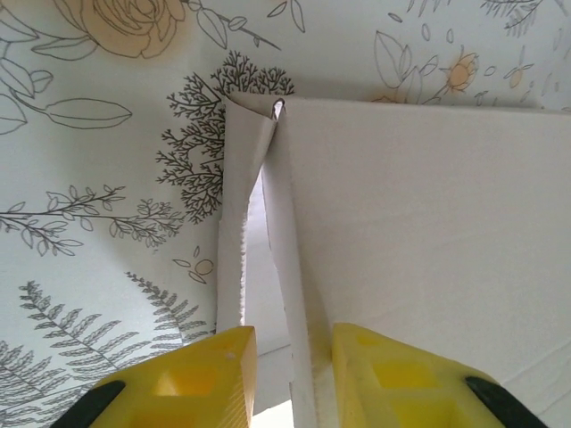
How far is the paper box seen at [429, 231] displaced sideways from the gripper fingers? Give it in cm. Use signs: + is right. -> 4.6
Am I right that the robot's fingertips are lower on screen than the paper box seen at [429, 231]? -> yes
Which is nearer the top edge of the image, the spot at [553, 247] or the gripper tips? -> the spot at [553, 247]
